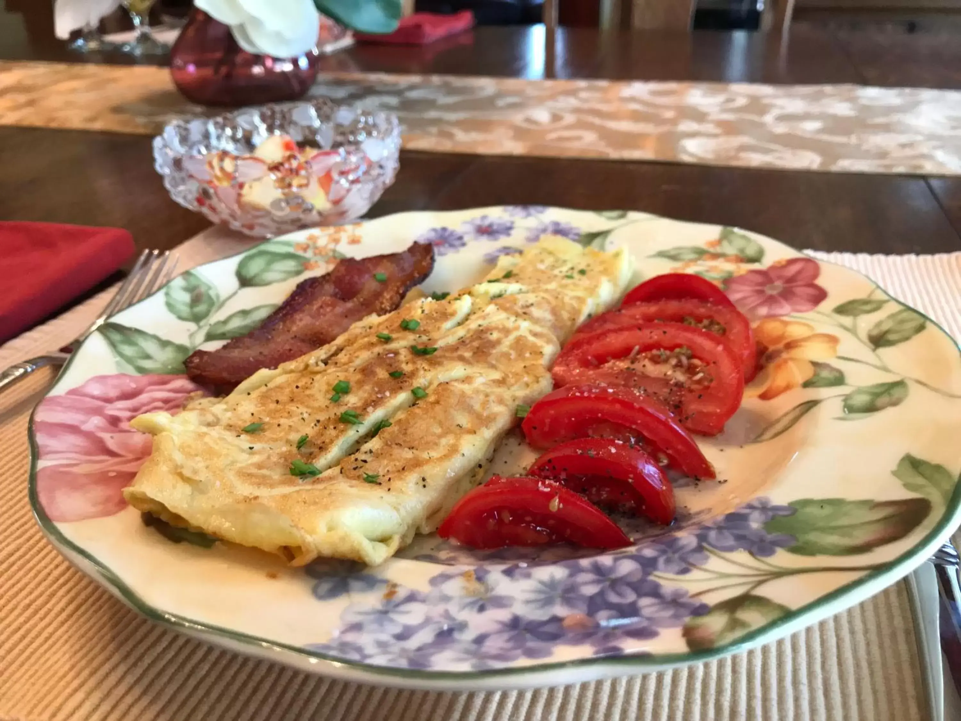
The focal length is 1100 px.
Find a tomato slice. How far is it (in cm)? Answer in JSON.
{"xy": [613, 423], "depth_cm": 35.6}
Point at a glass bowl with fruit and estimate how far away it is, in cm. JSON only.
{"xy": [281, 164], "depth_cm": 51.1}
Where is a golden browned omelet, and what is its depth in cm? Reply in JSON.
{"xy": [385, 414], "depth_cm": 36.9}
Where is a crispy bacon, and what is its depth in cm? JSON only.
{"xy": [315, 316], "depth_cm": 42.9}
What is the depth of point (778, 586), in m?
0.295
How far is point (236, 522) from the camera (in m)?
0.316
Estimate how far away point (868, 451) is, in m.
0.337
